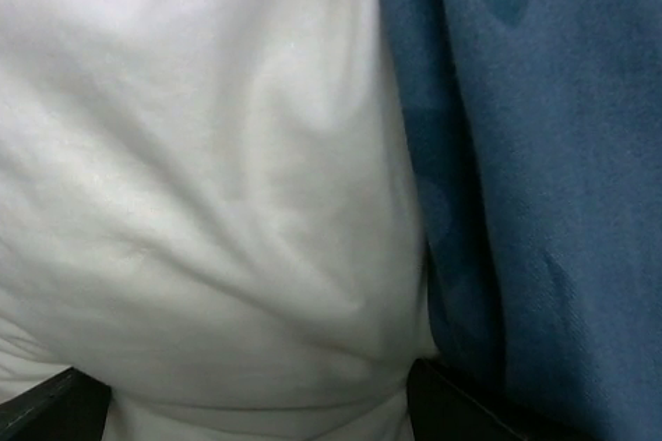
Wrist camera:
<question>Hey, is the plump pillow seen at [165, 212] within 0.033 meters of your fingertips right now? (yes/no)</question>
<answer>No.</answer>
